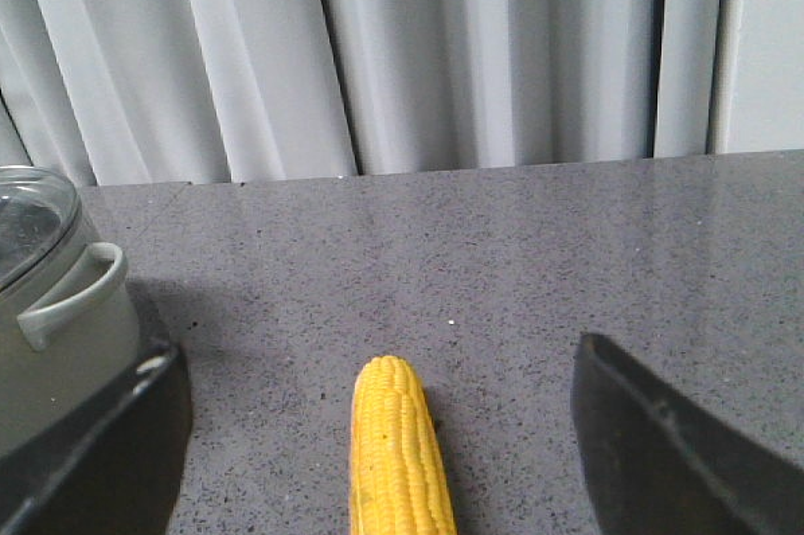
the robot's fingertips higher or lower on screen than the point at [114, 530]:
higher
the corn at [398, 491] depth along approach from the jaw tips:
0.14 m
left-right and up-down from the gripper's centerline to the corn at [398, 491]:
0.01 m right, then 0.16 m down
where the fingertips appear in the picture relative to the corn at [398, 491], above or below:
above
